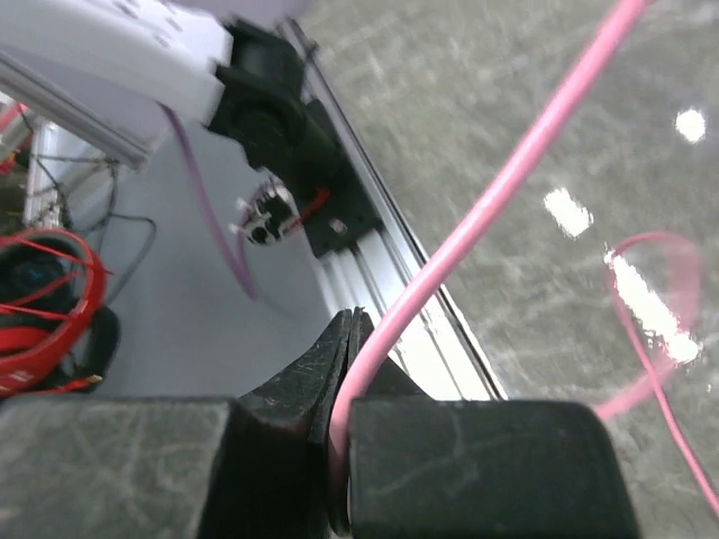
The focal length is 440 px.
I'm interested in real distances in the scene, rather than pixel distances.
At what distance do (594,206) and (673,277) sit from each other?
6.9 centimetres

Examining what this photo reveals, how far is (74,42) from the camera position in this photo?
0.931 ft

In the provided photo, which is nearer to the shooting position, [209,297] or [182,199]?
[209,297]

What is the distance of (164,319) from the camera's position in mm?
492

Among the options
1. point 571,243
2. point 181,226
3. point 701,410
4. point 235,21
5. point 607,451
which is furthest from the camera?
point 181,226

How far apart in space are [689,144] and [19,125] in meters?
1.22

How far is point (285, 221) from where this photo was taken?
0.45 m

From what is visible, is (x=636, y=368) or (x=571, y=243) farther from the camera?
(x=571, y=243)

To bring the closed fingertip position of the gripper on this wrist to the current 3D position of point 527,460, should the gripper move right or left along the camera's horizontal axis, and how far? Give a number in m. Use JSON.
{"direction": "right", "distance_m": 0.017}

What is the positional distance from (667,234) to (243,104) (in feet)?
1.00

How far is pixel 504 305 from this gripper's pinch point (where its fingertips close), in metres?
0.19

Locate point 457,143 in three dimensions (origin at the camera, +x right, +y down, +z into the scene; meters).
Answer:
(0.078, -0.108, 0.385)

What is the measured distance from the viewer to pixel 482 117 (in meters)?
0.38

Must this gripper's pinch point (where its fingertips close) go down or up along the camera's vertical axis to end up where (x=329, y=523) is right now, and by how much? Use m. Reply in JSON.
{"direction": "down", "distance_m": 0.028}

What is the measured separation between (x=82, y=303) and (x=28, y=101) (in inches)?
11.03

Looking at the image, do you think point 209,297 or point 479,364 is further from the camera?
point 209,297

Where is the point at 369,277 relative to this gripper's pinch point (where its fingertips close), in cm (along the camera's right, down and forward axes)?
(0.6, -0.9, 22.9)

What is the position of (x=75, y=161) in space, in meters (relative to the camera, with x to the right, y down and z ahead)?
(-0.508, -0.184, 0.761)

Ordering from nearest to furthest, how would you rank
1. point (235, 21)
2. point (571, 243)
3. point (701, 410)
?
point (701, 410), point (571, 243), point (235, 21)

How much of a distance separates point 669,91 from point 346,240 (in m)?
0.27

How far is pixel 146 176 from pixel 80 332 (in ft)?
0.84

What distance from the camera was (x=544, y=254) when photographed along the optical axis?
311 millimetres

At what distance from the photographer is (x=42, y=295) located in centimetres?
54.0

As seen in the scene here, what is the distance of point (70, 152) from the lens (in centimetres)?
80.2

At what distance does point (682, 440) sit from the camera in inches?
9.29

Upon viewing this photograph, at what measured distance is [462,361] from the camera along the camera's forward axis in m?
0.31

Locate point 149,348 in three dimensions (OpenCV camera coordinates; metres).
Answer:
(-0.241, 0.090, 0.485)
